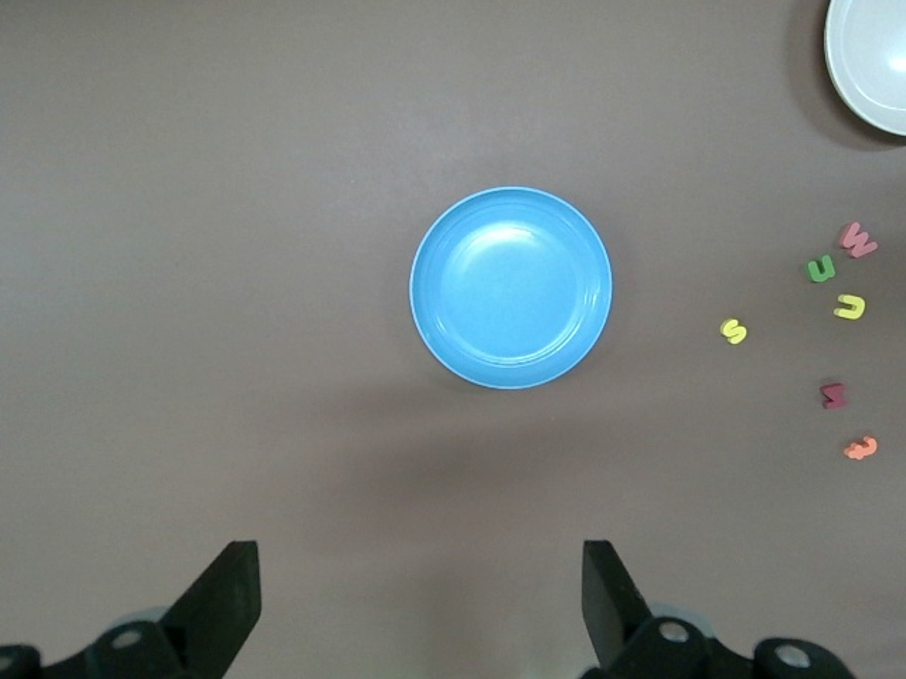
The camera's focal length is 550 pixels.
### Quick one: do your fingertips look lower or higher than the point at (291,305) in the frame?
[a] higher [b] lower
[b]

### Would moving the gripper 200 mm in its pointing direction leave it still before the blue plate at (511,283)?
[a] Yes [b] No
[a]

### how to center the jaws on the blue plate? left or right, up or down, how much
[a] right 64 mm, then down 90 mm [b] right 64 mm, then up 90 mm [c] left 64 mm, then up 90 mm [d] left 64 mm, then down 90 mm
[b]

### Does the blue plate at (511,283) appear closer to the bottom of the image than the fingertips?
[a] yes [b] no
[b]

